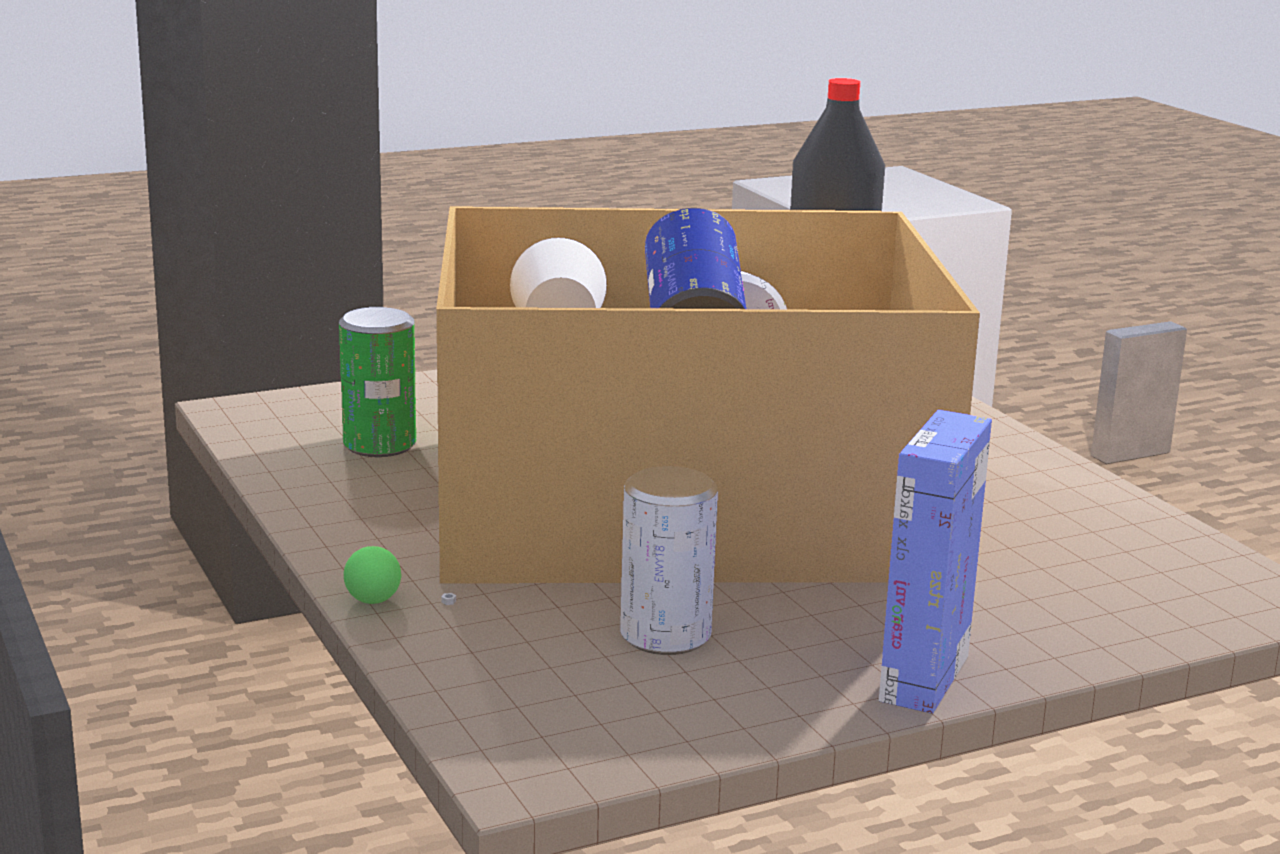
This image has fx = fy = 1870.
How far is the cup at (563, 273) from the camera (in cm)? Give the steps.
Physical size ≈ 7.6 cm
Edge pixels: (512, 273), (603, 273)
Size in the image = 603 − 512 = 91 px
Depth = focal length × physical size ÷ size in the image = 1870 × 7.6 ÷ 91 = 156.2 cm
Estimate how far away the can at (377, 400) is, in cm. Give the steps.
Physical size ≈ 13.2 cm
Edge pixels: (376, 307), (379, 456)
Size in the image = √((379 − 376)² + (456 − 307)²) = 149 px
Depth = focal length × physical size ÷ size in the image = 1870 × 13.2 ÷ 149 = 165.7 cm
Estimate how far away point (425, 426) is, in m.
1.745
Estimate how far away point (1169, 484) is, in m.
3.689
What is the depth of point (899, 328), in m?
1.382
